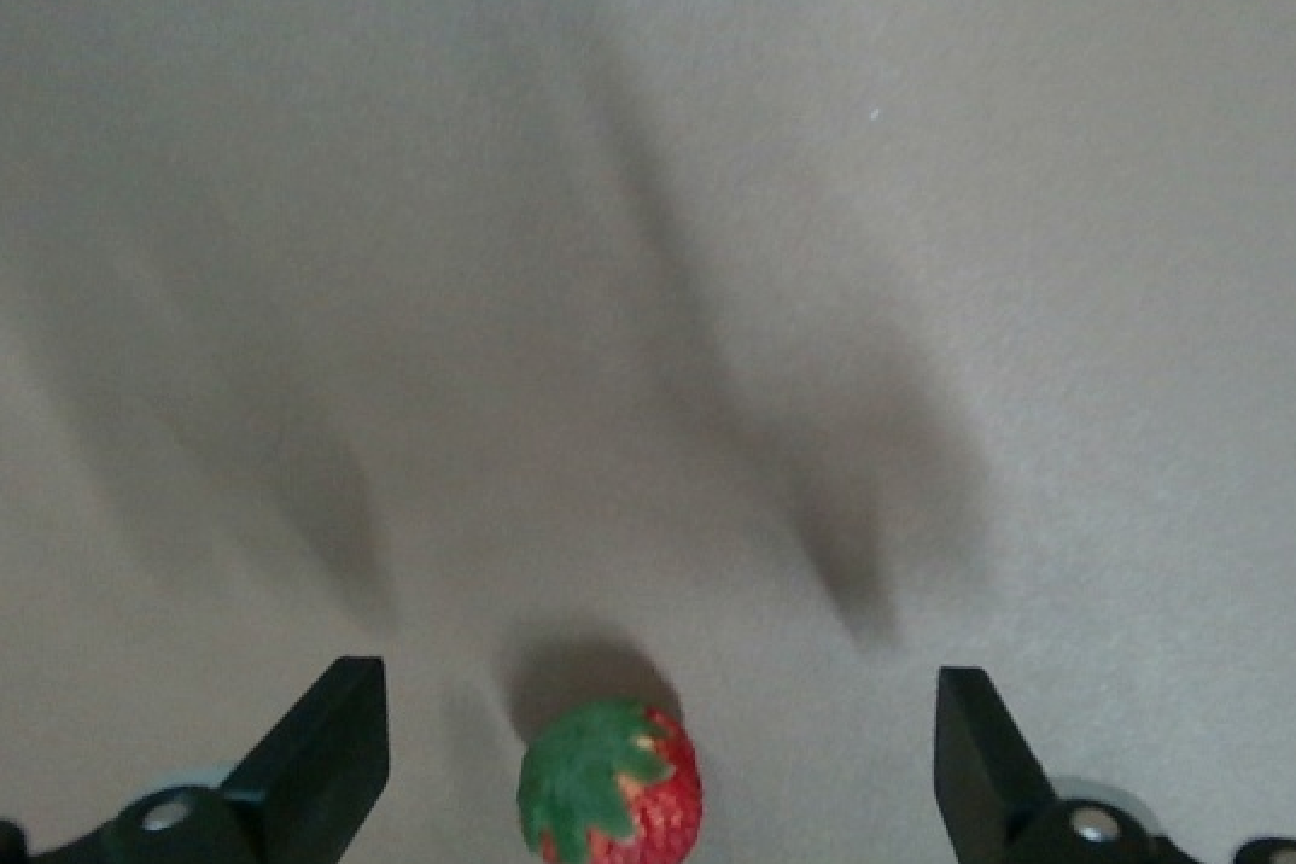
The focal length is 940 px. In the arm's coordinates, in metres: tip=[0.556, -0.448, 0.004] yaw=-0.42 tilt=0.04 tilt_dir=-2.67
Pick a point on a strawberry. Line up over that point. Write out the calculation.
Strawberry: pixel (609, 795)
Spot straight below the gripper: (663, 718)
Offset right in the image: about -0.008 m
Offset up in the image: about -0.007 m
Image right, in the arm's axes = (cos(yaw), sin(yaw)) = (cos(-0.42), sin(-0.42)) = (0.913, -0.408)
Image up, in the arm's axes = (-sin(yaw), cos(yaw)) = (0.408, 0.913)
Move = offset right * image right + offset up * image up = -0.008 * (0.913, -0.408) + (-0.007) * (0.408, 0.913) = (-0.010, -0.003) m
New position = tip + move = (0.556, -0.448) + (-0.010, -0.003) = (0.546, -0.451) m
Distance to move = sqrt((-0.010)^2 + (-0.003)^2) = 0.010 m
Lined up before the move (within 0.02 m)? 0.010 < 0.02, so yes
